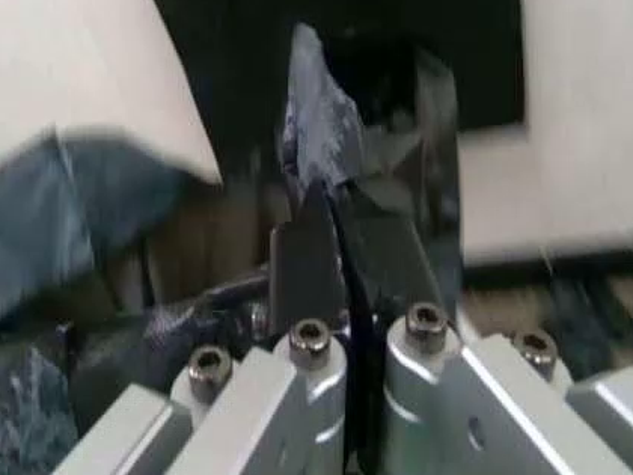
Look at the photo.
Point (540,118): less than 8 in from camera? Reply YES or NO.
NO
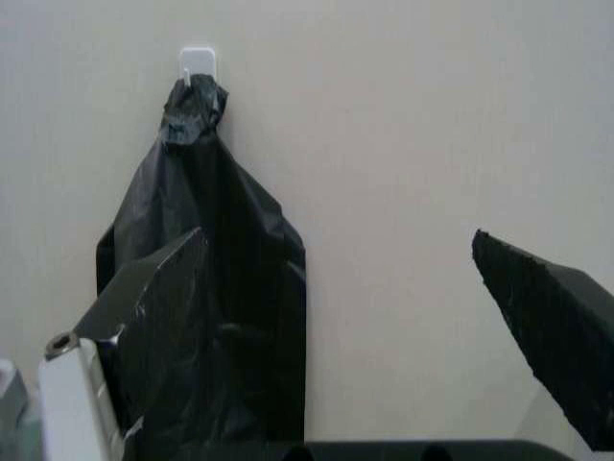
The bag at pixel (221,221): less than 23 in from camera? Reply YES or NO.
YES
